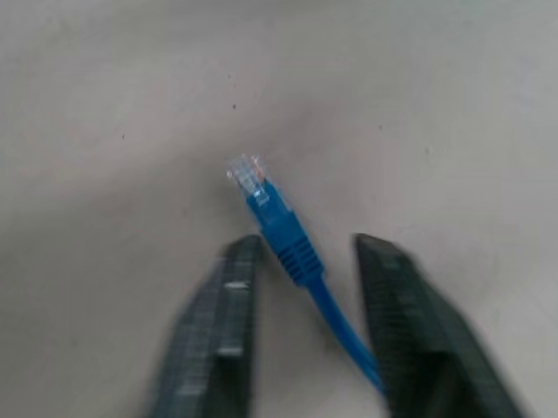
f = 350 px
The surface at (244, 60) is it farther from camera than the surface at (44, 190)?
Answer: yes
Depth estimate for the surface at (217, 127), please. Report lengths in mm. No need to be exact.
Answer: 112 mm
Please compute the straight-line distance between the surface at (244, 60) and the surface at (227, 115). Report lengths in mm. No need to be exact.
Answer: 22 mm
